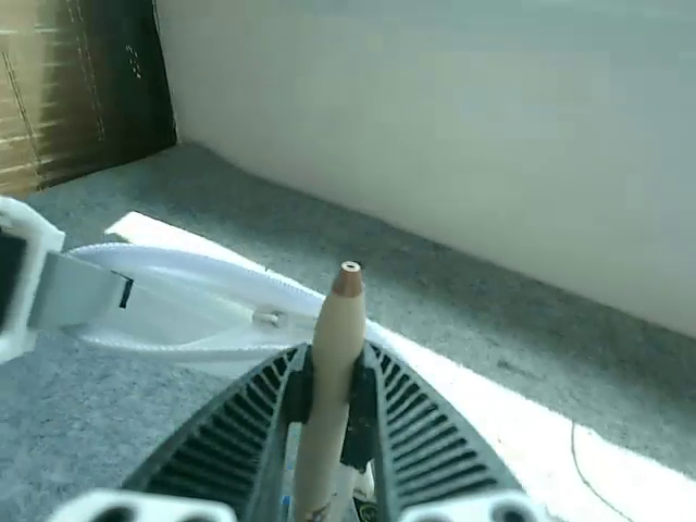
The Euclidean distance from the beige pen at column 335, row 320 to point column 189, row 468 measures 4.6 cm.
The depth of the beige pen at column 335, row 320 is 11.7 cm.
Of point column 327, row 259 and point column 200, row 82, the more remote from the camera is point column 200, row 82.
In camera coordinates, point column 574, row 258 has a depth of 46.3 cm.
